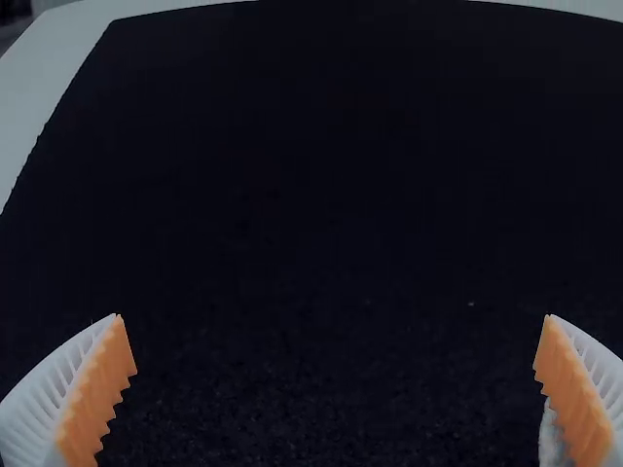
The camera sees pixel (26, 206) at a depth of 34.4 centimeters.
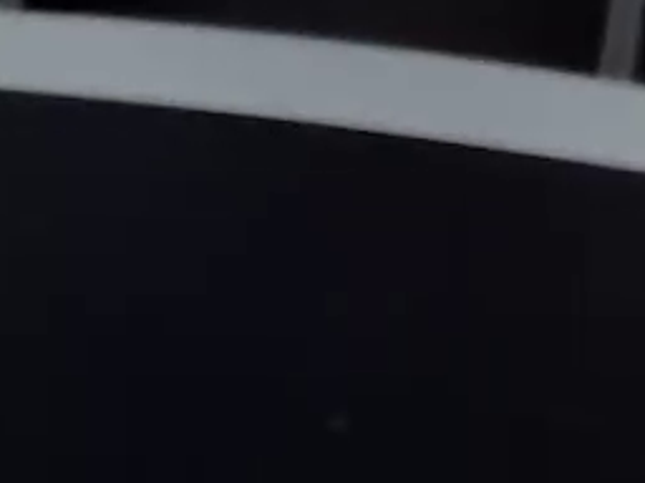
The camera sees pixel (157, 61) at a depth of 100.5 centimeters.
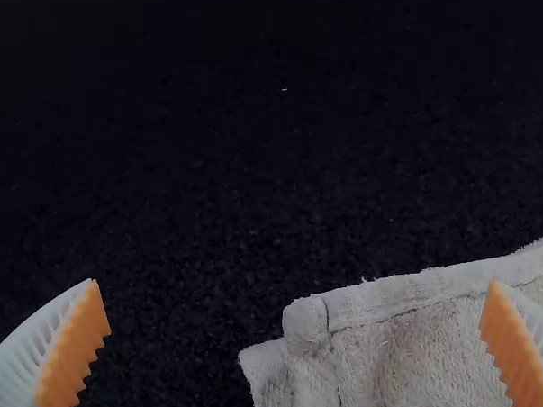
The camera sees pixel (318, 12) at a depth of 27.0 centimeters.
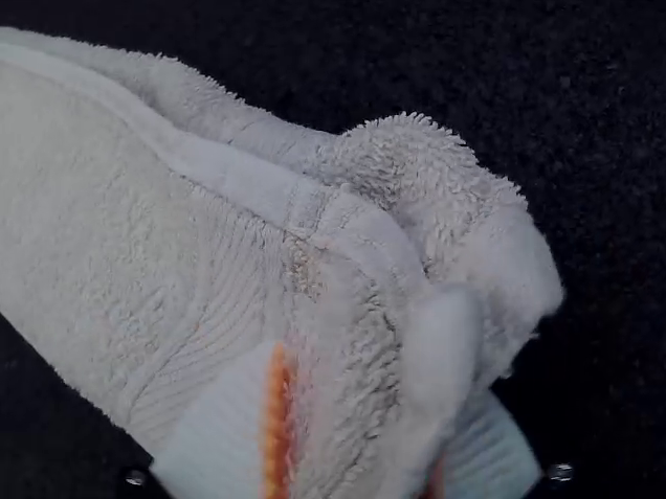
The camera sees pixel (317, 65) at a depth of 14.5 centimeters.
